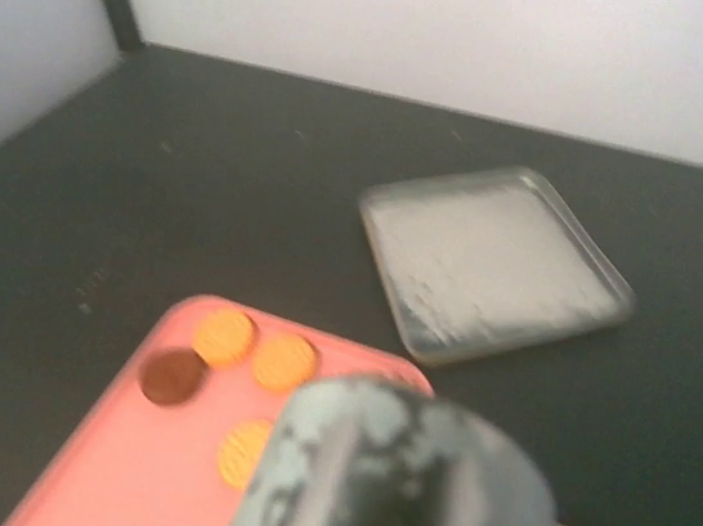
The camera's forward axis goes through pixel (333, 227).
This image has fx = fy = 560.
What is the position of the dark brown disc expressed in the camera frame? Axes: x right, y down, z forward. Answer in centimetres. Answer: (-11.5, 10.4, 40.4)
